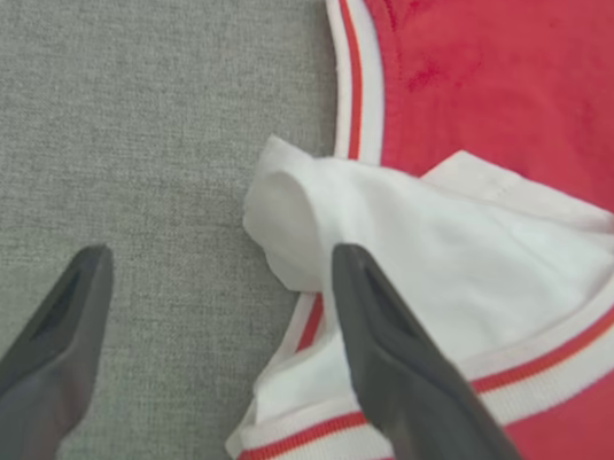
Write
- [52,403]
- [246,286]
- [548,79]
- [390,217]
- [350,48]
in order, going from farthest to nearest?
[548,79]
[350,48]
[246,286]
[390,217]
[52,403]

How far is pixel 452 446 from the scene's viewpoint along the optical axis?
71mm

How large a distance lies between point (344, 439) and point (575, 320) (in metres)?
0.06

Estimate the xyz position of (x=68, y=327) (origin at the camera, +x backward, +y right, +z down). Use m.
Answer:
(-0.081, -0.036, 0.015)

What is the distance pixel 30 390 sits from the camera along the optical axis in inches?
2.74

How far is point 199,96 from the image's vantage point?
0.18 meters

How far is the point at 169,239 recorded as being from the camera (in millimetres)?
160

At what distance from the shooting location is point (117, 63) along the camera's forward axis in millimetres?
172

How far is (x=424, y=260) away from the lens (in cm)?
14.3

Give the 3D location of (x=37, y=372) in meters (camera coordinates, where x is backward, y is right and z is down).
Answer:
(-0.072, -0.037, 0.020)

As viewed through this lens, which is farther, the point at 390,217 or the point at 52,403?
the point at 390,217

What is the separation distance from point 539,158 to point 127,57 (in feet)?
0.46

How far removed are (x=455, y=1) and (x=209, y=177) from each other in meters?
0.11

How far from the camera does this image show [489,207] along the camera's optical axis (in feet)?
0.50

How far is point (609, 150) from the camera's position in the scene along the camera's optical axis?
21.6cm

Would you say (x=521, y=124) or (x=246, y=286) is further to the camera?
(x=521, y=124)

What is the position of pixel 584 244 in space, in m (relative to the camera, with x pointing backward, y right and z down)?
(-0.159, 0.070, 0.004)

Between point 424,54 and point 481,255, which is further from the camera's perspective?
point 424,54

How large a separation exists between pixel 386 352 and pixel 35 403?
49mm

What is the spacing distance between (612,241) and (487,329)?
47 mm

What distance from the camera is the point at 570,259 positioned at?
15.3cm

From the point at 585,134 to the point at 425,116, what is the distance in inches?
2.43

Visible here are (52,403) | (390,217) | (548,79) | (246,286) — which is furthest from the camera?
(548,79)
